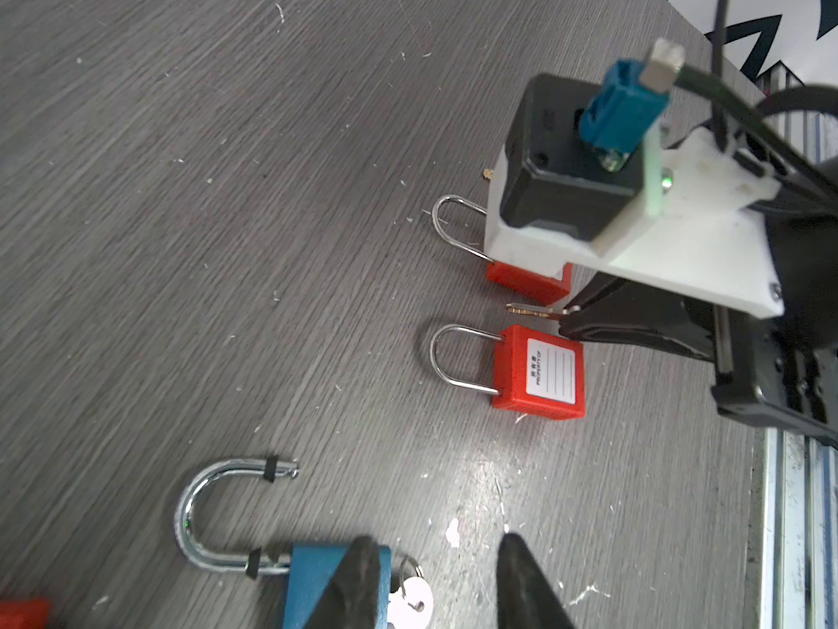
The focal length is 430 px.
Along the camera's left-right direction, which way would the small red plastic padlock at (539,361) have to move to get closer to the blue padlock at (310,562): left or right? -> Left
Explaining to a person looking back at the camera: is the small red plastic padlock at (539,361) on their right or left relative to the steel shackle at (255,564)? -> Left
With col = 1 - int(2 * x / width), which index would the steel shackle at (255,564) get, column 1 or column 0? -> Column 1
